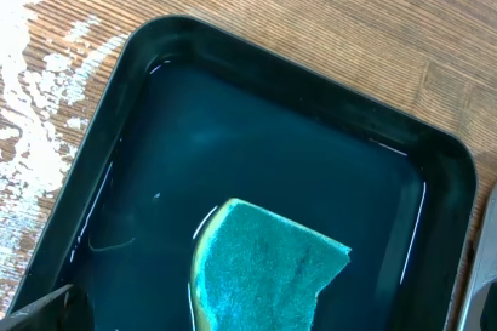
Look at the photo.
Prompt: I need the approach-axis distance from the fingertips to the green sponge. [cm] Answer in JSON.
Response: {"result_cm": 7.4}

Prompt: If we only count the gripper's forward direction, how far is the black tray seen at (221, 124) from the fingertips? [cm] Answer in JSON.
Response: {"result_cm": 13.1}

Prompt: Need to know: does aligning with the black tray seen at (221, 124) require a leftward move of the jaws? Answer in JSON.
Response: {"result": true}

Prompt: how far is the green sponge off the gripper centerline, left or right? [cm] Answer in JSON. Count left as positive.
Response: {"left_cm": 0.9}

